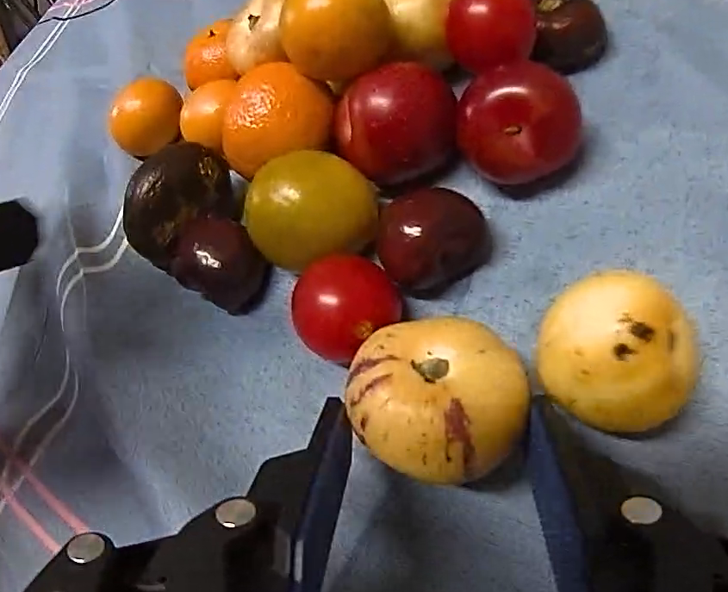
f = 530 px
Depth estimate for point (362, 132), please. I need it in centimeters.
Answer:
15.7cm.
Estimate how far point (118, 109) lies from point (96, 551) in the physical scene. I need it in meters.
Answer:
0.217m.
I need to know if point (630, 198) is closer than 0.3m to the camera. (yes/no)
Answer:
Yes.
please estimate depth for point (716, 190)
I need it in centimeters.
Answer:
13.1cm.
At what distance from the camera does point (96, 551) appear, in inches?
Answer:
2.7in.
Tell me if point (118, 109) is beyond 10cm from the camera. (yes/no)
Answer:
Yes.
